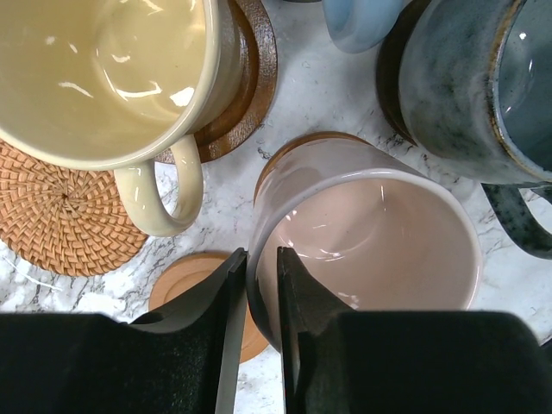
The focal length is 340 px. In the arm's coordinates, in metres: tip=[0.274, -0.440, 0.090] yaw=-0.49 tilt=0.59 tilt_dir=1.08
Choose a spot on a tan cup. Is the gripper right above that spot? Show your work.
Tan cup: pixel (58, 133)
Where the gripper would land: (262, 253)
Error right in the picture ≈ -0.067 m
Error up in the picture ≈ 0.053 m
Picture right, in the arm's axes = (cos(yaw), sin(yaw)) = (cos(-0.49), sin(-0.49)) = (0.882, -0.471)
Picture up, in the arm's axes = (-sin(yaw), cos(yaw)) = (0.471, 0.882)
Move = error right * picture right + error up * picture up = -0.067 * (0.882, -0.471) + 0.053 * (0.471, 0.882) = (-0.034, 0.078) m
New position = tip + move = (0.274, -0.440) + (-0.034, 0.078) = (0.240, -0.362) m
Length of the move = sqrt((-0.034)^2 + 0.078^2) = 0.085 m
Lined up (within 0.02 m)? 0.085 >= 0.02, so no
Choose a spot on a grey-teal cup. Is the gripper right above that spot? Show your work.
Grey-teal cup: pixel (476, 75)
Where the gripper would land: (262, 253)
Error right in the picture ≈ 0.071 m
Error up in the picture ≈ 0.071 m
Picture right, in the arm's axes = (cos(yaw), sin(yaw)) = (cos(-0.49), sin(-0.49)) = (0.882, -0.471)
Picture up, in the arm's axes = (-sin(yaw), cos(yaw)) = (0.471, 0.882)
Move = error right * picture right + error up * picture up = 0.071 * (0.882, -0.471) + 0.071 * (0.471, 0.882) = (0.096, 0.029) m
New position = tip + move = (0.274, -0.440) + (0.096, 0.029) = (0.370, -0.411) m
Length of the move = sqrt(0.096^2 + 0.029^2) = 0.100 m
Lined up (within 0.02 m)? 0.100 >= 0.02, so no
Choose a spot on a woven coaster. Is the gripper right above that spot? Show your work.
Woven coaster: pixel (65, 222)
Where the gripper would land: (262, 253)
Error right in the picture ≈ -0.127 m
Error up in the picture ≈ -0.006 m, after correcting for the viewing angle (in raw pixels, the point is above the landing spot)
Picture right, in the arm's axes = (cos(yaw), sin(yaw)) = (cos(-0.49), sin(-0.49)) = (0.882, -0.471)
Picture up, in the arm's axes = (-sin(yaw), cos(yaw)) = (0.471, 0.882)
Move = error right * picture right + error up * picture up = -0.127 * (0.882, -0.471) + (-0.006) * (0.471, 0.882) = (-0.115, 0.055) m
New position = tip + move = (0.274, -0.440) + (-0.115, 0.055) = (0.159, -0.385) m
Length of the move = sqrt((-0.115)^2 + 0.055^2) = 0.127 m
Lined up (within 0.02 m)? 0.127 >= 0.02, so no
